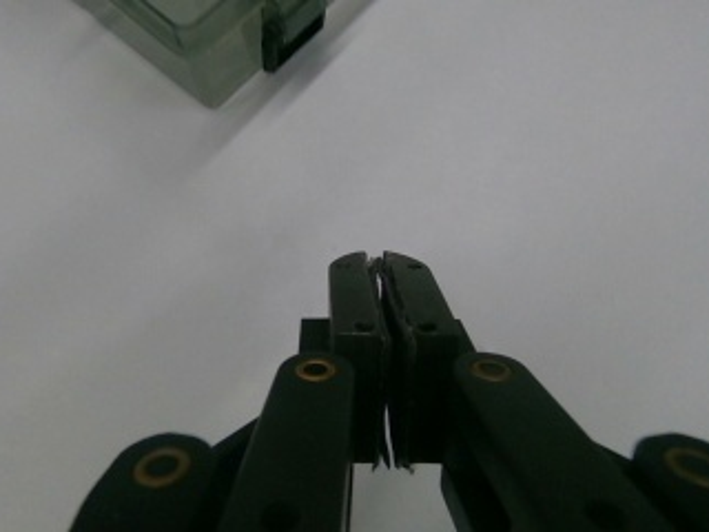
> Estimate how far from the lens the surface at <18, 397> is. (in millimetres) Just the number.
136
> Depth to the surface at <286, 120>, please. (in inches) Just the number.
6.6
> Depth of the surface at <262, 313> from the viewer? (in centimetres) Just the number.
14.9
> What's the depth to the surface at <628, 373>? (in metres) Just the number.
0.153
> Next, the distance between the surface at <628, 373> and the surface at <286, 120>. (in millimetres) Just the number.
138
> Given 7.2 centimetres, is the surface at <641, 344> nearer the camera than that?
no
